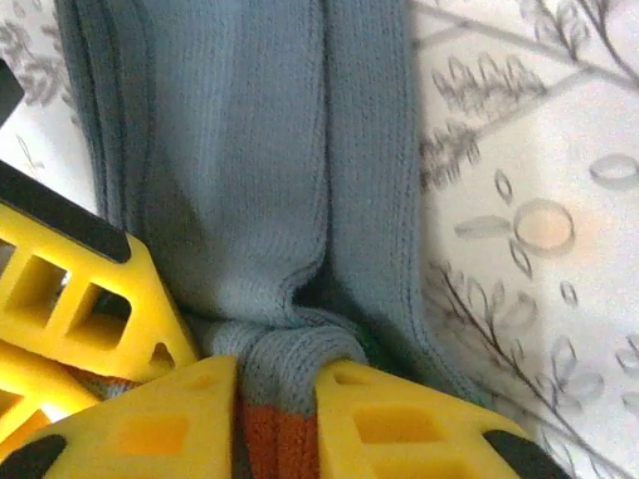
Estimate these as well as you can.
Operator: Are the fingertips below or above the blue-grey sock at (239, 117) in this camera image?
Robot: below
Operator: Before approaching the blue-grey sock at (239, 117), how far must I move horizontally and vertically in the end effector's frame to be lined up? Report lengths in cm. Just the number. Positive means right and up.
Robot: -0.7, 4.1
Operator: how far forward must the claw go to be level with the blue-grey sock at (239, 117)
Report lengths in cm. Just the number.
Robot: 3.3
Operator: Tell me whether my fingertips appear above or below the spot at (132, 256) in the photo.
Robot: below
